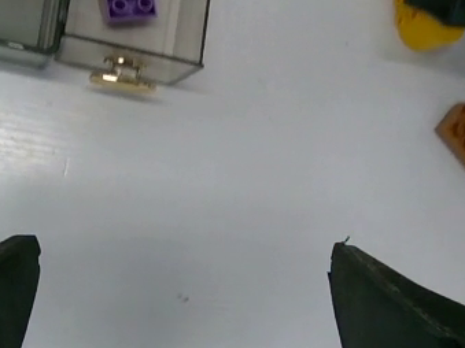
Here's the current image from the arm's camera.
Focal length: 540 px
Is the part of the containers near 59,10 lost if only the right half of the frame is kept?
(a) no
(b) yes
b
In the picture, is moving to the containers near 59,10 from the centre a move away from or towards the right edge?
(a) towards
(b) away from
b
